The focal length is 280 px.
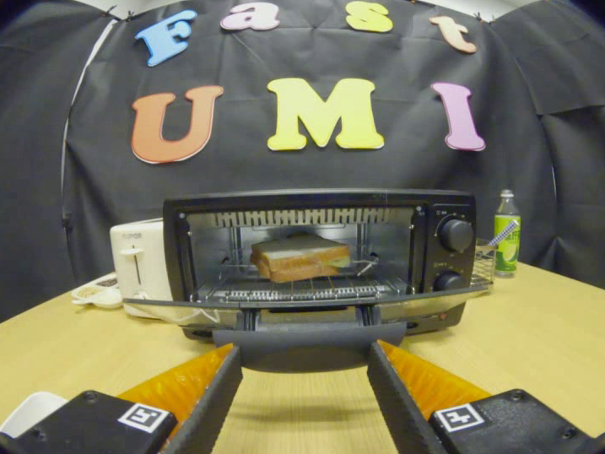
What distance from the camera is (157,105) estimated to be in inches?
31.65

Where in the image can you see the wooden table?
[570, 341]

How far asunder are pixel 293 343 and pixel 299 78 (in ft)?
3.167

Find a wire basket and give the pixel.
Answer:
[483,267]

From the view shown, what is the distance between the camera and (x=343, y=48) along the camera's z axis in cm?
84.5

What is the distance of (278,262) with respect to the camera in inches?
11.66

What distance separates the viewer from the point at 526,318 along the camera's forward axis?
0.267m

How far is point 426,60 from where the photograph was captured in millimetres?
821

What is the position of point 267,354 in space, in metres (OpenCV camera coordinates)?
(-0.020, 0.081, 0.138)

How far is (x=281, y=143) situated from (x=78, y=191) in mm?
746

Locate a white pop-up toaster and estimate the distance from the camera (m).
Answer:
[138, 261], 0.350 m

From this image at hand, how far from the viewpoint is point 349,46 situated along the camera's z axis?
0.845 m

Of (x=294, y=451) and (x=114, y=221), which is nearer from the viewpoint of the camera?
(x=294, y=451)

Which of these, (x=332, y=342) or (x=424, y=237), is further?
(x=424, y=237)

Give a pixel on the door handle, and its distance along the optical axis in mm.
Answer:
[309, 341], 138 mm

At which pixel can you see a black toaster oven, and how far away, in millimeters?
[448,252], 273 millimeters

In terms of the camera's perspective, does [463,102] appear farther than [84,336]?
Yes

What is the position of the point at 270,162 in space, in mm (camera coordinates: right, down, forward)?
(-95, -222, 804)

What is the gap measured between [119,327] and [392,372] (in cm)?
36.6

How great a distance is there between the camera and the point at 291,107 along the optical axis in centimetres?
82.4

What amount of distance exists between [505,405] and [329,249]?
0.852 feet

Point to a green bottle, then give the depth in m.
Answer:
(511, 230), 0.462 m

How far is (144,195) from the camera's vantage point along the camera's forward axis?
77.9cm
